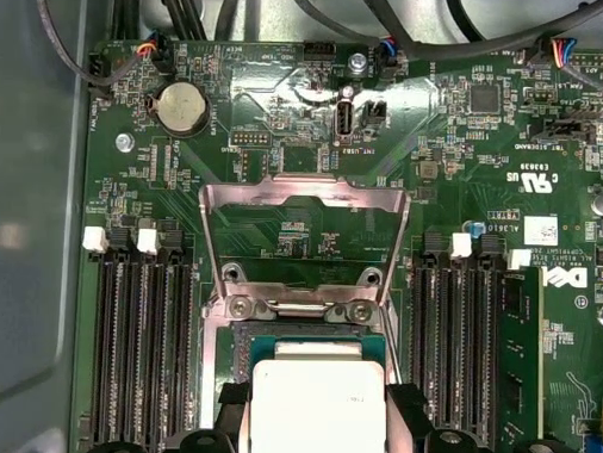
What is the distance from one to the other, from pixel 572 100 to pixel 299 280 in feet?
0.43

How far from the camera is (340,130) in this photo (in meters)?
0.18

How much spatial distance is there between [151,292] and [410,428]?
0.11 metres

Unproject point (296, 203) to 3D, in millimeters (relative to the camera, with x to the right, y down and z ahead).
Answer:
(-2, -9, 190)

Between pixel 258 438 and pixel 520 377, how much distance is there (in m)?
0.09

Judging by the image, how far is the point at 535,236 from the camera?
0.19 metres

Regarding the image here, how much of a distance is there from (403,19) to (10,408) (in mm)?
213

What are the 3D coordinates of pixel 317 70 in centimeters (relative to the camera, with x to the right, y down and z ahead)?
(0.7, -6.4, 19.3)

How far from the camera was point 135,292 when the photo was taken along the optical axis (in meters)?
0.18

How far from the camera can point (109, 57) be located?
0.631ft

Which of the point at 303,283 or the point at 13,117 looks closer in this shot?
the point at 13,117

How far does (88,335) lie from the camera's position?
18.6cm

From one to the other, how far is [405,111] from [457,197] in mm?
40

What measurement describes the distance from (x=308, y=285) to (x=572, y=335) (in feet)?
0.35

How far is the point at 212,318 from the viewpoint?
0.18 m

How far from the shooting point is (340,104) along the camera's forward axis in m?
0.18

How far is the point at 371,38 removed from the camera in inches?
7.60

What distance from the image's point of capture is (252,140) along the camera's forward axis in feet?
0.63

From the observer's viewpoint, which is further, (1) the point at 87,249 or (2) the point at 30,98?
(1) the point at 87,249

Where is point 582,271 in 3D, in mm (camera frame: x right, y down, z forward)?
(111, 18, 188)

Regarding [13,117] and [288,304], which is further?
[288,304]
